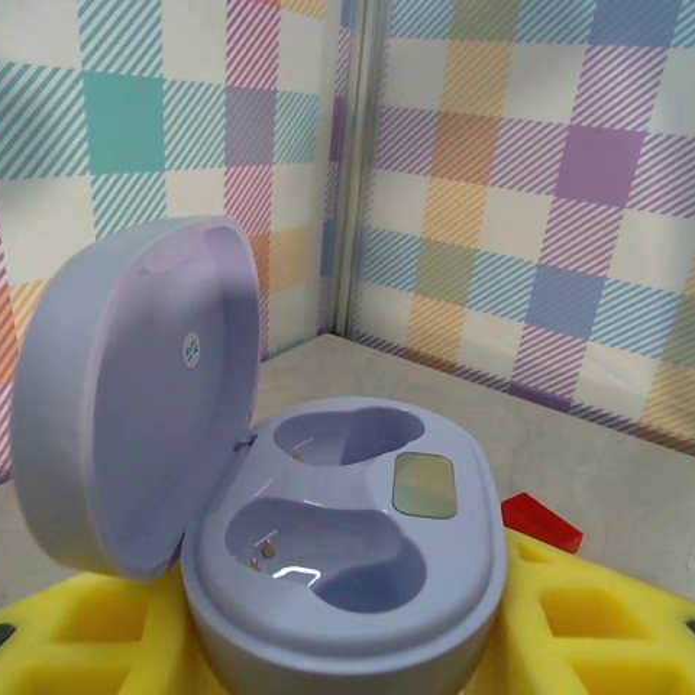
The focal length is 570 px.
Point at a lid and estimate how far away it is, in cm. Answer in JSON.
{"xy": [139, 358], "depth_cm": 7.3}
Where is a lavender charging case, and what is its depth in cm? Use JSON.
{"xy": [332, 529], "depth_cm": 7.4}
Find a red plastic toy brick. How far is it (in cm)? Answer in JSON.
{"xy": [526, 514], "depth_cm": 49.5}
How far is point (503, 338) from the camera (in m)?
0.825
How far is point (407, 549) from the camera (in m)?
0.069
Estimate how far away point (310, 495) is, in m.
0.076
